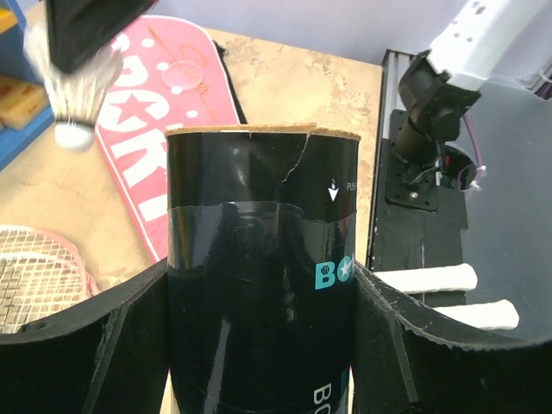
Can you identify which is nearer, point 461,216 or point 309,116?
point 461,216

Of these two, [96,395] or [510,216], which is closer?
[96,395]

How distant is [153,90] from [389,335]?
0.542 m

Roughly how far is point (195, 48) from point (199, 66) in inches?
1.96

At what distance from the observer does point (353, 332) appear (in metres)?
0.114

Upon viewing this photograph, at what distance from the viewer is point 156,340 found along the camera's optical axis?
4.16 inches

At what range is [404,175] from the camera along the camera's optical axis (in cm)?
47.8

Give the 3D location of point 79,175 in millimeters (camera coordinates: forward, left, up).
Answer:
(440, 266, 45)

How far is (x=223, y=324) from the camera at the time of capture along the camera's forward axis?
95mm

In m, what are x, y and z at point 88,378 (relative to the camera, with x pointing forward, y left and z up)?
(0.071, 0.041, -0.036)

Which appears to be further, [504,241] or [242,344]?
[504,241]

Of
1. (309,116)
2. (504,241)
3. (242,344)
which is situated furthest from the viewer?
(309,116)

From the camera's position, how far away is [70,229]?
0.394m

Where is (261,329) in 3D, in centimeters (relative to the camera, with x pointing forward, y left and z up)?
(9.4, 0.6, -3.4)

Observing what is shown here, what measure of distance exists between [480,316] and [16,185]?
22.41 inches

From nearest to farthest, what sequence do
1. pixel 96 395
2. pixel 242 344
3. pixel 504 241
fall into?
pixel 96 395 → pixel 242 344 → pixel 504 241

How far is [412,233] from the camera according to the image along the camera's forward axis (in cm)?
43.1

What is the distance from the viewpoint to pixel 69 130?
0.805 ft

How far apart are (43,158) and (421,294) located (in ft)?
1.679

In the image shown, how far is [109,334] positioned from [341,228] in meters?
0.067

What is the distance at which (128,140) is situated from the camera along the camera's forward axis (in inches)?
17.83

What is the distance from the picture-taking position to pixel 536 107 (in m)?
0.613

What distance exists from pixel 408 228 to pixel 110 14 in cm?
38.4
